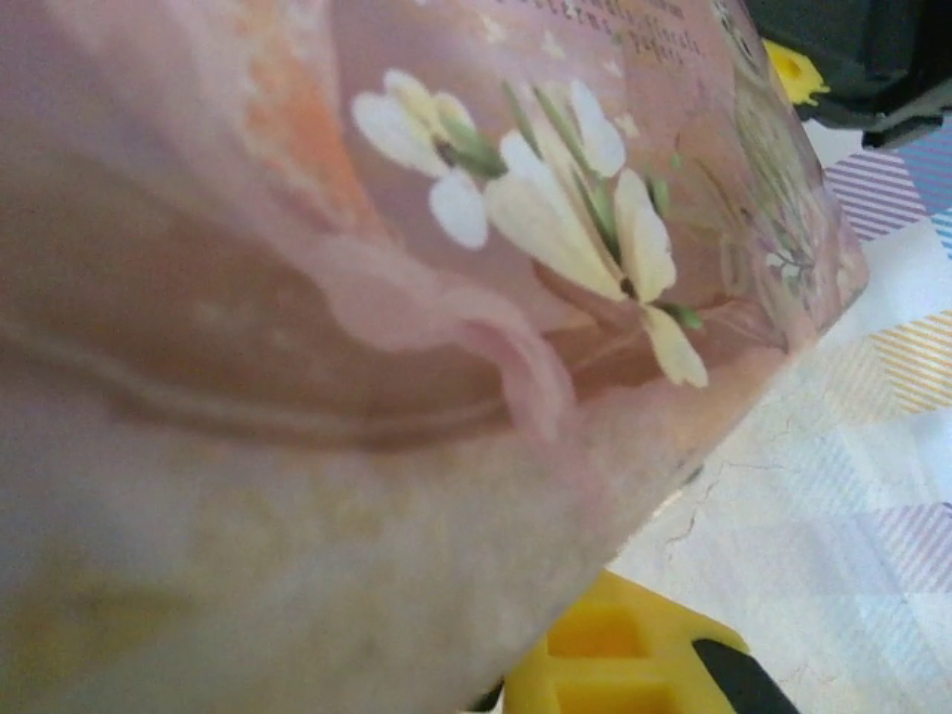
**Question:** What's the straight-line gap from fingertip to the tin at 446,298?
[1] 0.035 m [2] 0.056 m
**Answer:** [2]

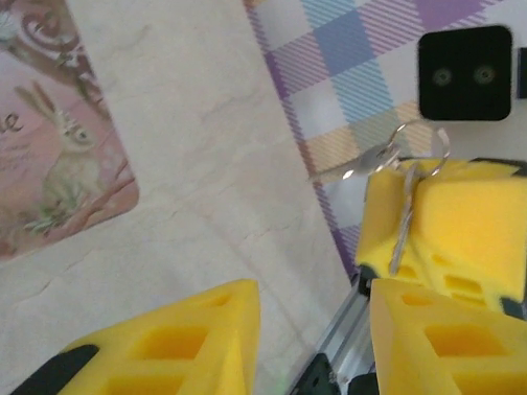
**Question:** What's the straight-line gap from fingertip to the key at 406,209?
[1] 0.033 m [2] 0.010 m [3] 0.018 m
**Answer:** [1]

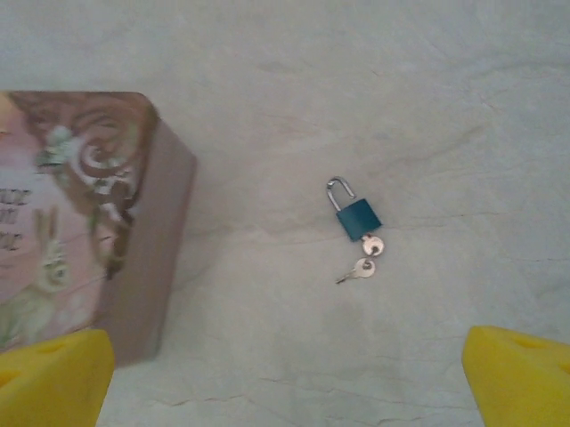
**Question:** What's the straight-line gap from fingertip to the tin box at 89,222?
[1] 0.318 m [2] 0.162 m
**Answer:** [2]

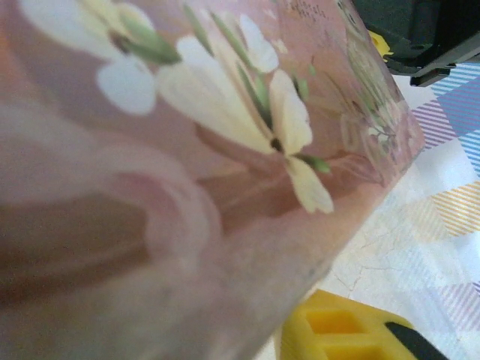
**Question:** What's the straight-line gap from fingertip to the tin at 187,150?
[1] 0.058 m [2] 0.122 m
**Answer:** [1]

